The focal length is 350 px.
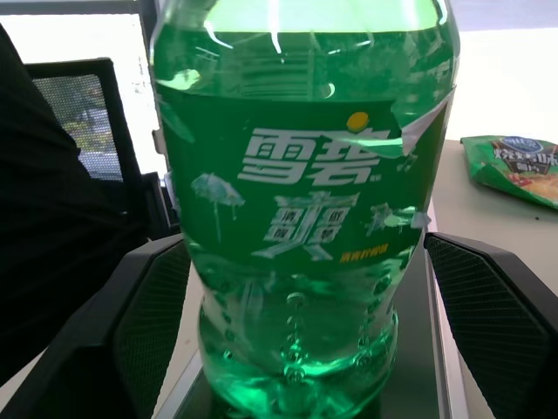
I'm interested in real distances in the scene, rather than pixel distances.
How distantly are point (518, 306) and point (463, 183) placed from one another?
397 millimetres

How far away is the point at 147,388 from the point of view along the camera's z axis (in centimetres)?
6.9

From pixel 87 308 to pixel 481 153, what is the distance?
460mm

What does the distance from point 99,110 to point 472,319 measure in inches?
34.34

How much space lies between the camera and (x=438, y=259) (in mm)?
96

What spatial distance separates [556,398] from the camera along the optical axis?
0.057 metres

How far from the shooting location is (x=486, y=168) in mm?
381

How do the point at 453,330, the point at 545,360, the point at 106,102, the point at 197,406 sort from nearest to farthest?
the point at 545,360, the point at 453,330, the point at 197,406, the point at 106,102

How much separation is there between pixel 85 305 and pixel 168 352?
0.026 metres

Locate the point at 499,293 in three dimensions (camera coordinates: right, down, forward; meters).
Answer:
(0.045, 0.017, 0.069)

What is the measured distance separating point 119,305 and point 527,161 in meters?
0.462

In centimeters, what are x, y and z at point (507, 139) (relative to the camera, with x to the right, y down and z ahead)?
(29.7, -9.2, 43.9)

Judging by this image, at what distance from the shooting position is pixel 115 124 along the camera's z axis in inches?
30.85

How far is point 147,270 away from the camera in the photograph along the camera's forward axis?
0.237 ft

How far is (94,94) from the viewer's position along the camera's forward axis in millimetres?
763

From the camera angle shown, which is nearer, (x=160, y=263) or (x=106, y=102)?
(x=160, y=263)

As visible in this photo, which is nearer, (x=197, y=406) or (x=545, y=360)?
(x=545, y=360)

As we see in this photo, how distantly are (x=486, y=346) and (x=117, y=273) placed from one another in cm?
8.0

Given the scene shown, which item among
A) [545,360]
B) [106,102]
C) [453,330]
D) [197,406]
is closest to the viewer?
[545,360]

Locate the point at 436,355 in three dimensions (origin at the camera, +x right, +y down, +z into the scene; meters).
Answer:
(0.059, 0.054, 0.126)

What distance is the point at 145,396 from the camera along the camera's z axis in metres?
0.068

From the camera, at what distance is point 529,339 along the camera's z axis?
61mm

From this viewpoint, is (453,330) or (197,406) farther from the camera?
(197,406)
